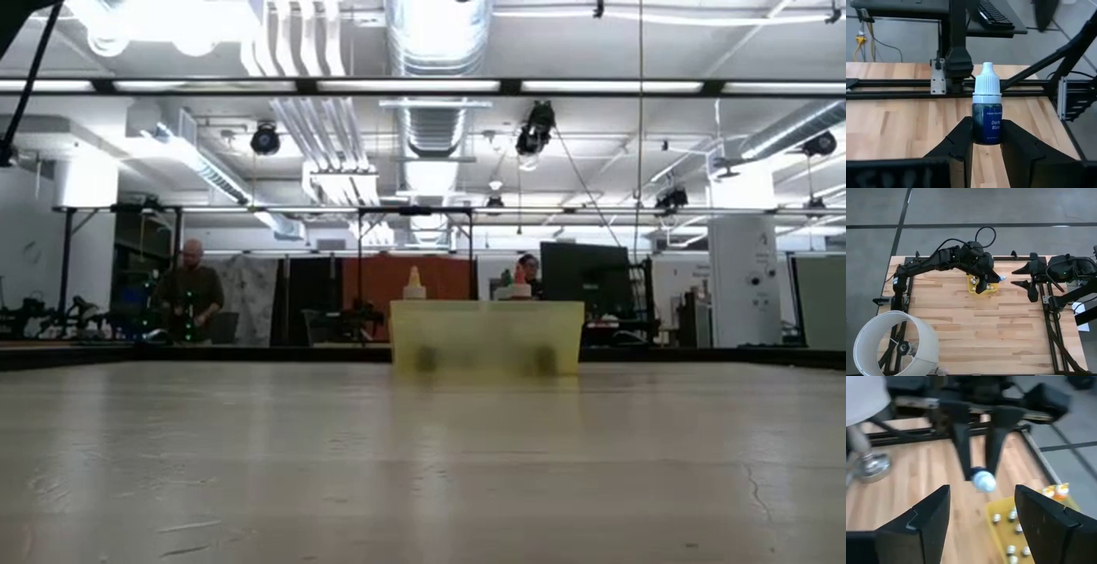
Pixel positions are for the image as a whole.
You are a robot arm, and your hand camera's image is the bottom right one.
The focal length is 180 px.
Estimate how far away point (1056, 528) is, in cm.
6.9
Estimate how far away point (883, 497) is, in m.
0.582
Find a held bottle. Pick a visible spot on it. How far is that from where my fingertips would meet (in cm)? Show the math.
Where the fingertips would meet: pixel (986, 494), depth ≈ 10.9 cm
Held bottle: pixel (982, 480), depth ≈ 14.7 cm
Ahead = object depth - fingertip depth = 14.7 - 10.9 = 3.8 cm
Right of the fingertips ≈ 0.0 cm
Down from the fingertips ≈ -0.5 cm
Straight-line distance = √(ahead² + right² + down²) = √(3.8² + 0.0² + (-0.5)²) = 3.8 cm
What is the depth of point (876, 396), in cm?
42.2
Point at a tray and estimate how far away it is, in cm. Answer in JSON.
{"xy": [1005, 530], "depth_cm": 52.0}
